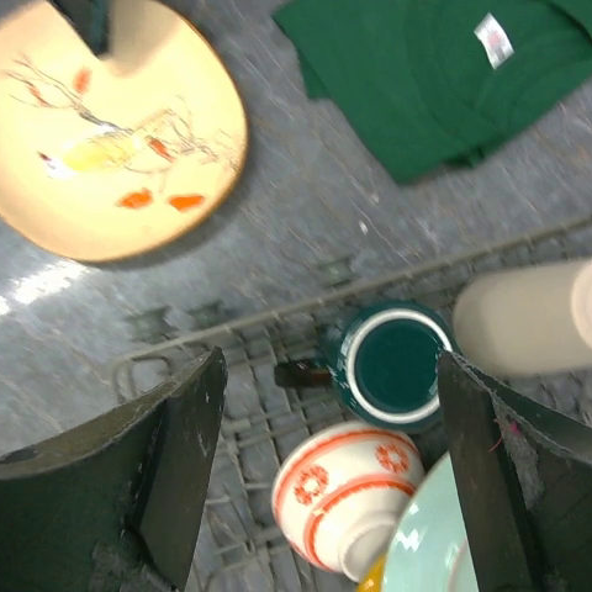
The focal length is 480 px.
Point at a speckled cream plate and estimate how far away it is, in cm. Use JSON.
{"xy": [105, 157], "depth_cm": 36.6}
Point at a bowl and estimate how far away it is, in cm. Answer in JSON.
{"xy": [345, 486], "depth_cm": 30.1}
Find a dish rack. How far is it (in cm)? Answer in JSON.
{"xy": [231, 535], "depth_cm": 36.5}
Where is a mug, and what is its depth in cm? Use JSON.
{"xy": [379, 357], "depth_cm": 29.6}
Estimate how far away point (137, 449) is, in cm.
8.4
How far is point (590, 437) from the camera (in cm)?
8.3
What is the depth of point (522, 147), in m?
0.424
